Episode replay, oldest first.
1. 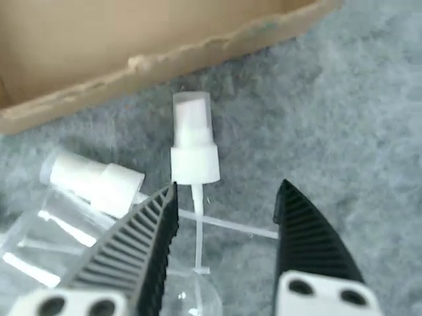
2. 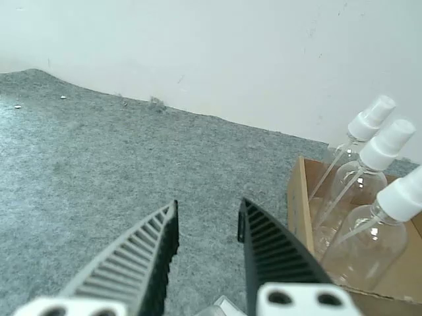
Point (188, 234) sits 362 mm from the camera.
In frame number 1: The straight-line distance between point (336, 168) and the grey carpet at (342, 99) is 35 mm.
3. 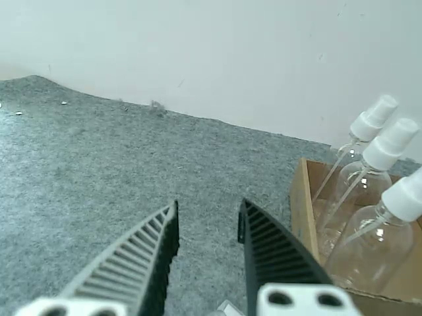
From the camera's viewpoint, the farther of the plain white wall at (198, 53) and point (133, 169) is the plain white wall at (198, 53).
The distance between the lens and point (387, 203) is 231 mm.
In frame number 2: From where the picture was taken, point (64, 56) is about 614 mm away.
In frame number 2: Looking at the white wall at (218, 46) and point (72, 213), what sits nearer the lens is point (72, 213).
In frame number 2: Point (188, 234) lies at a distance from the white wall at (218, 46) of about 338 mm.
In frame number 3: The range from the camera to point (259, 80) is 545 mm.
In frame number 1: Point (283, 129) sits 150 mm from the camera.
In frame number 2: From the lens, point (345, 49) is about 476 mm away.
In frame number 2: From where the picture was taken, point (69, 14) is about 568 mm away.
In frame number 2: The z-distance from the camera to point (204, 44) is 530 mm.
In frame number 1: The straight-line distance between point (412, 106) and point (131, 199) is 147 mm.
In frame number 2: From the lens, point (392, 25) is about 438 mm away.
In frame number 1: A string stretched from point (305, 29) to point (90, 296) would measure 136 mm.
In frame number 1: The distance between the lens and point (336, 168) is 153 mm.
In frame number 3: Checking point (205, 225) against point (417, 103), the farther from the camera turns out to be point (417, 103).
